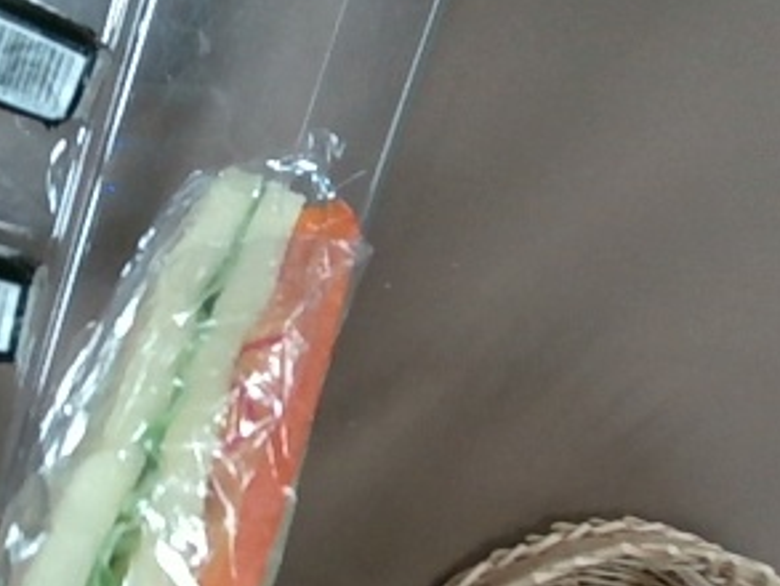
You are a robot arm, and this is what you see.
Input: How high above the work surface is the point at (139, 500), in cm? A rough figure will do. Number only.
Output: 23
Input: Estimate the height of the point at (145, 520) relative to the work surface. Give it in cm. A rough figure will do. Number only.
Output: 23
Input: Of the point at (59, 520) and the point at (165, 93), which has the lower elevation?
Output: point at (165, 93)
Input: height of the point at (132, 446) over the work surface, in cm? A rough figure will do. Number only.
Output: 22
